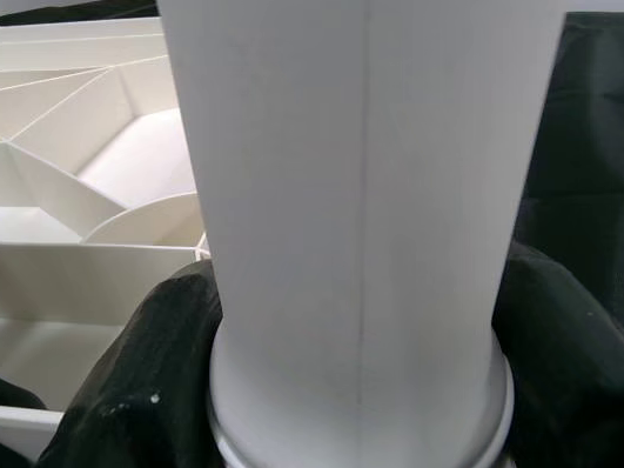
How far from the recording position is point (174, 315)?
65mm

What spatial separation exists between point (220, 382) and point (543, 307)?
0.044m

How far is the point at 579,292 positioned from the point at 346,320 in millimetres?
35

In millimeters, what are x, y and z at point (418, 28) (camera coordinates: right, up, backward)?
(9, 18, -42)

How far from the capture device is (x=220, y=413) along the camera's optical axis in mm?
63

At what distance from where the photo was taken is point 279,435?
60 millimetres

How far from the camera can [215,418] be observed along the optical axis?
2.54 inches

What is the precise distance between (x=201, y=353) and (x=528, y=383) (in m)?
0.043

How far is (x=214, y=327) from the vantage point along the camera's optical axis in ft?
0.221

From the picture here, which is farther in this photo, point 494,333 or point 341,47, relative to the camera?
point 494,333

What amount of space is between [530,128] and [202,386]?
2.00 inches

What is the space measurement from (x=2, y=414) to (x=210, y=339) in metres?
0.062

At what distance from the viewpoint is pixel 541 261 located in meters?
0.070

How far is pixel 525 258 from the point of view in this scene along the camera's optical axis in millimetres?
70

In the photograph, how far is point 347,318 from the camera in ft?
0.175

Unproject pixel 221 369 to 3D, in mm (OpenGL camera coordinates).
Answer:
(-12, -18, -62)

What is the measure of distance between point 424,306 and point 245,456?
31 mm

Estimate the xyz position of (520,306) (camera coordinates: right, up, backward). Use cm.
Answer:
(2.8, -1.0, -6.5)

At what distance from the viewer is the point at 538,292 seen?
65 mm
